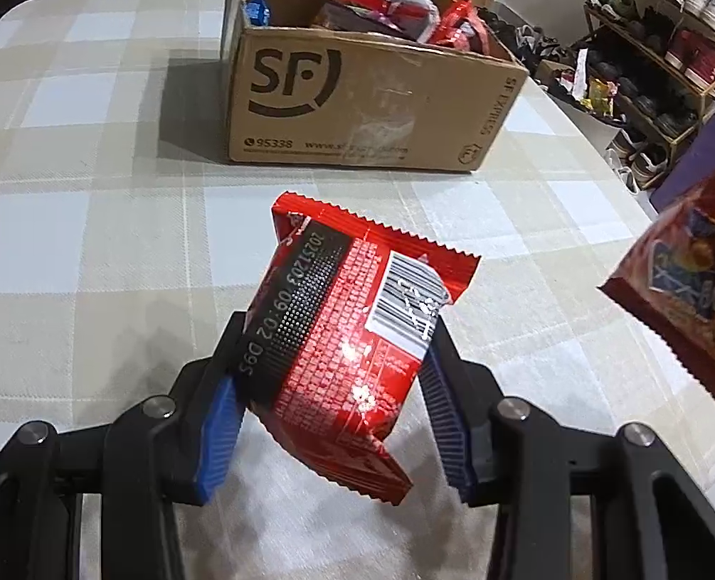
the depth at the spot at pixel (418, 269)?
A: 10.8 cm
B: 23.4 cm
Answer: A
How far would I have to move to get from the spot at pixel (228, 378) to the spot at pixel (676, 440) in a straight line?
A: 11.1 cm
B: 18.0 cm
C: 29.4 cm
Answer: C
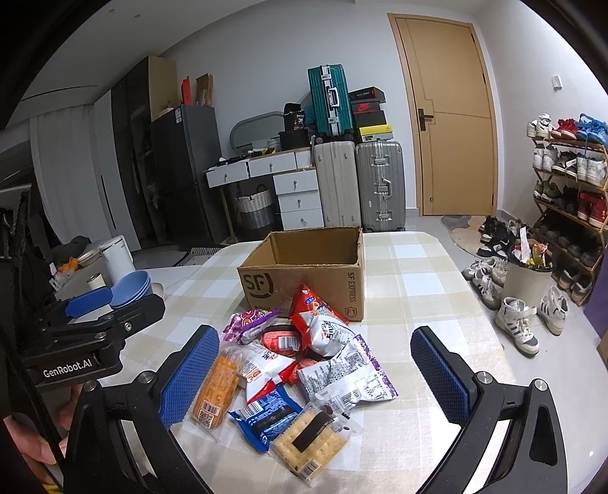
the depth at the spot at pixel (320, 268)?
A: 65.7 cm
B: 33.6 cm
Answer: B
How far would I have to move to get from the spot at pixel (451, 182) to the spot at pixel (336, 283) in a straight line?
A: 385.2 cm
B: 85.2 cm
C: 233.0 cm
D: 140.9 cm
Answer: C
